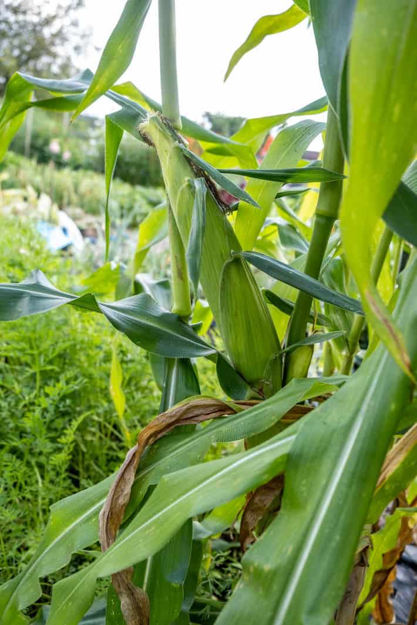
The camera's distance to the yellowing leaf near 118,392 comes out to 0.936 m.
The distance from the camera to the corn husk near 249,328 is 0.665 m.
At its longest, the corn cob near 212,267 measures roughly 0.262 m.
The corn husk near 249,328 is approximately 0.045 m in width.
The green corn leaf near 109,169 appears at a camera distance of 0.777 m.
